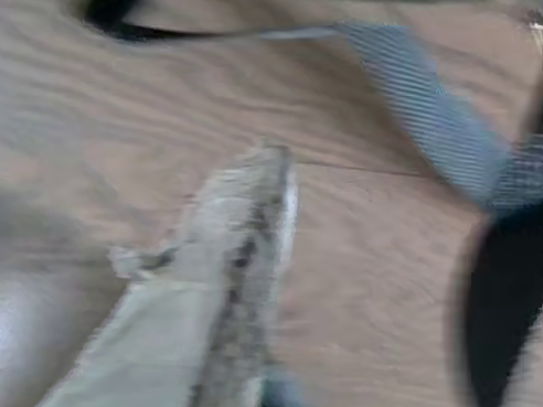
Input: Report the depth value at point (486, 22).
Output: 280 mm.
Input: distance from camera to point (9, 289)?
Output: 619 mm.
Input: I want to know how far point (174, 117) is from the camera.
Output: 415 mm.
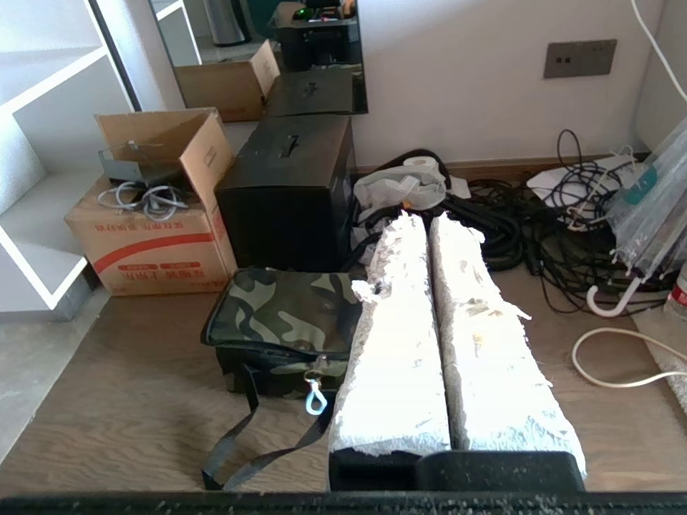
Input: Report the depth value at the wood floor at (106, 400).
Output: 933 mm.
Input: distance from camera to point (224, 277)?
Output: 1105 mm.
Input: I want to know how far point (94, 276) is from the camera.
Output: 1201 mm.
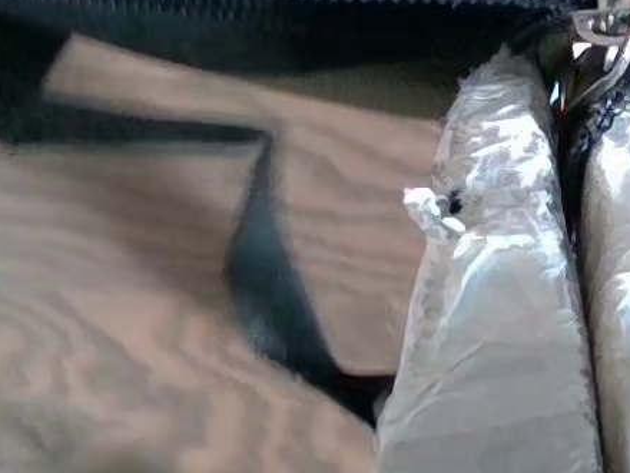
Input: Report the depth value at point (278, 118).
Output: 303 mm.
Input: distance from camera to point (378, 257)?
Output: 310 mm.
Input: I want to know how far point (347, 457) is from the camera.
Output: 367 mm.
